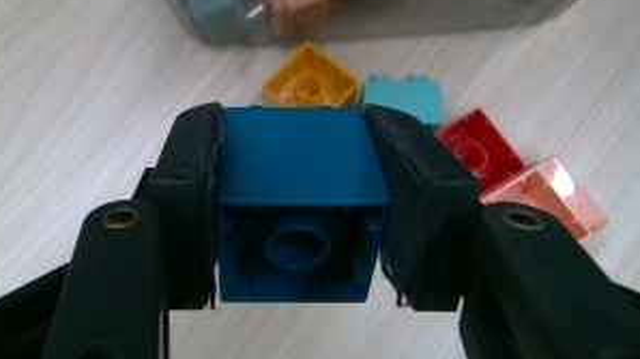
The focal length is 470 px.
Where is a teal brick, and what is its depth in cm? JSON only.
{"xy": [406, 95], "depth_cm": 19.4}
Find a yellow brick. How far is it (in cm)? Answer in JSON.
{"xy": [312, 78], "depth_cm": 21.4}
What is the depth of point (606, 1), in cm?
23.4
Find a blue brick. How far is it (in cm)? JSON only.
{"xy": [297, 190], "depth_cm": 8.8}
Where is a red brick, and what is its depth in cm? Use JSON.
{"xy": [477, 145], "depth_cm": 19.4}
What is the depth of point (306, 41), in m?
0.236
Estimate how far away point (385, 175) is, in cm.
9.1
